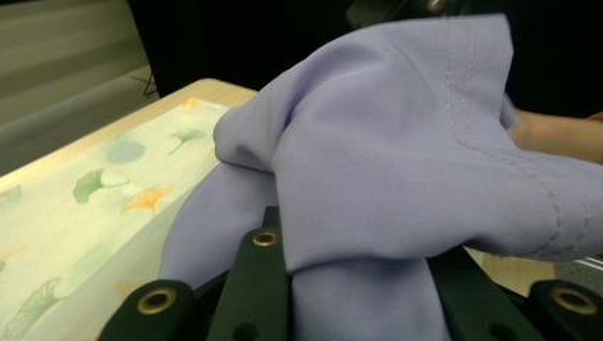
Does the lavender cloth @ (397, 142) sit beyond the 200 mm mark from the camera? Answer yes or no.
no
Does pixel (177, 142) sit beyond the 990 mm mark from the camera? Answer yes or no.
no
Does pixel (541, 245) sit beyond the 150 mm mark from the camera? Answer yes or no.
no
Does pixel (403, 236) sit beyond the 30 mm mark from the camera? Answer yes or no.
yes
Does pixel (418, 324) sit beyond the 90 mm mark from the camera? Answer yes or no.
no
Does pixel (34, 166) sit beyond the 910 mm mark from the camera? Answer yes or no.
no
